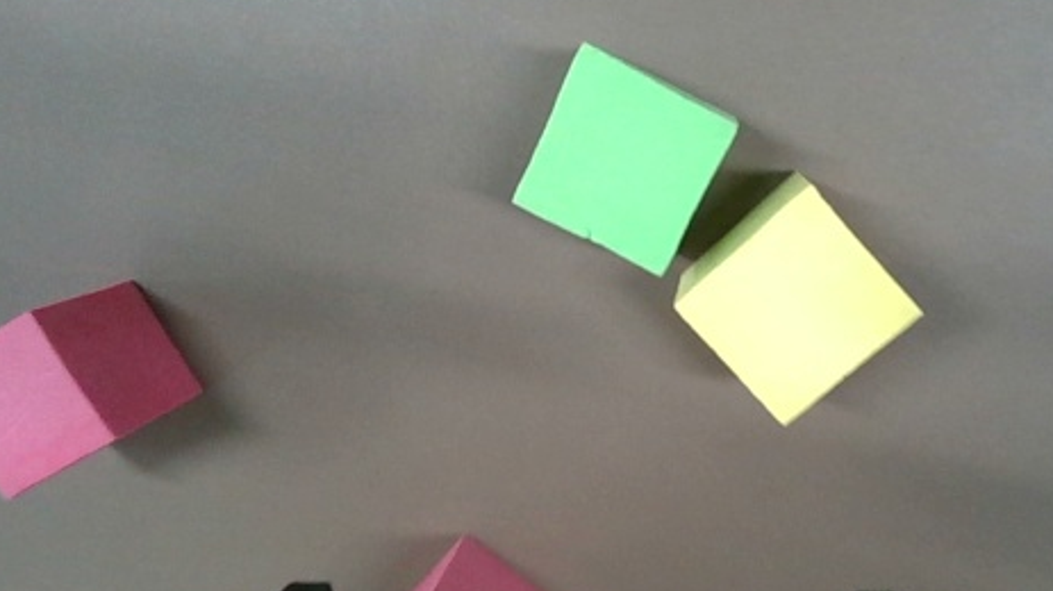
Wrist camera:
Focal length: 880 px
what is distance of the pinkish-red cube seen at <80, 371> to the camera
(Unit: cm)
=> around 34.4 cm
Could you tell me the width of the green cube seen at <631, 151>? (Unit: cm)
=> around 5.8 cm
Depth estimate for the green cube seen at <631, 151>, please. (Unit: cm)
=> around 29.9 cm
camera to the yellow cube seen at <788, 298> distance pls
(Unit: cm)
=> around 30.4 cm
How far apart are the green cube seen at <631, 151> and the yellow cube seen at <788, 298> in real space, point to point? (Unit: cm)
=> around 7.4 cm
